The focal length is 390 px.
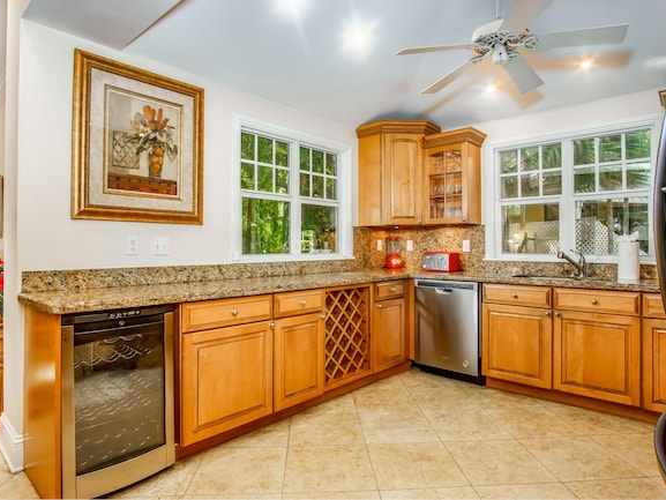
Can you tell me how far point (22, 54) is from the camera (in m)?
2.16

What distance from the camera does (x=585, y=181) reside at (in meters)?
3.45

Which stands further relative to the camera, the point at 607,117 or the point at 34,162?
the point at 607,117

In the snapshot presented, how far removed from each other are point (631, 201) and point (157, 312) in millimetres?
3662

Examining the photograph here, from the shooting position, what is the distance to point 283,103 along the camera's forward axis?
3442 millimetres

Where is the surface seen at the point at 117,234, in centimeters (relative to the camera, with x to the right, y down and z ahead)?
(-133, -9, 247)

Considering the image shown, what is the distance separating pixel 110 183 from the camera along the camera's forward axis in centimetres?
243

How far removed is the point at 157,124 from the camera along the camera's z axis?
264cm

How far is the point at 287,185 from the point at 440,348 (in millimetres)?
2008

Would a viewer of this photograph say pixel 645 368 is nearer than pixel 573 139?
Yes

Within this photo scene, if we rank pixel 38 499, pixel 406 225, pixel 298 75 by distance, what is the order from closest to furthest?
pixel 38 499 → pixel 298 75 → pixel 406 225

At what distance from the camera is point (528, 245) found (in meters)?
3.75

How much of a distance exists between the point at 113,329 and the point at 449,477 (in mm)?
1798

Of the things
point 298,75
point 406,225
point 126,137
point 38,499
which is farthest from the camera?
point 406,225

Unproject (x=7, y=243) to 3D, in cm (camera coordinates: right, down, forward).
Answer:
(-183, -4, 227)

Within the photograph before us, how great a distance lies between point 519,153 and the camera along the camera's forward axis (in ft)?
12.5

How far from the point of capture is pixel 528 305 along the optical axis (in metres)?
3.04

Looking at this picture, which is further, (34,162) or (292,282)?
(292,282)

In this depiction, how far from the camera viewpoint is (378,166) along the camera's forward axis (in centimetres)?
399

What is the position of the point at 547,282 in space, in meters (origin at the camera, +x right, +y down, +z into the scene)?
(1.62, 0.24, 2.93)

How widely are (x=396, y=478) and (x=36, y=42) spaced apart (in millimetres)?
3007

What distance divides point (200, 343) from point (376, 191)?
2.42 metres

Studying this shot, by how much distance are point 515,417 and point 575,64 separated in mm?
2640
